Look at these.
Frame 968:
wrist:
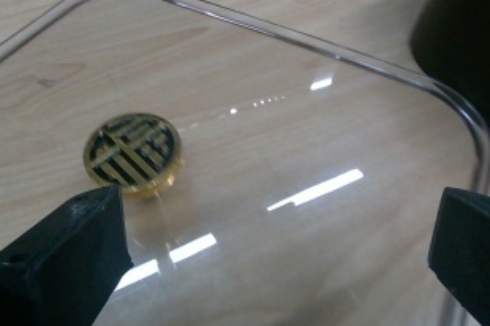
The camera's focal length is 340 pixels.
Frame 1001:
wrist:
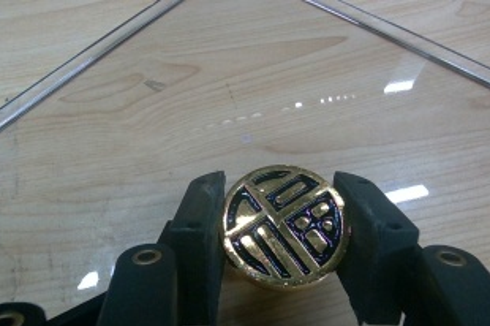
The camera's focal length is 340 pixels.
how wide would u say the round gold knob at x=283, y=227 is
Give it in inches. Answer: 1.0 inches
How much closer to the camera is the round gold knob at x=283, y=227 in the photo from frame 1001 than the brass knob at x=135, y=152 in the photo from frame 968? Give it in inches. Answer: 1.7 inches
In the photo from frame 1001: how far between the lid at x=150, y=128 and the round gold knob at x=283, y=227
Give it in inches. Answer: 3.5 inches
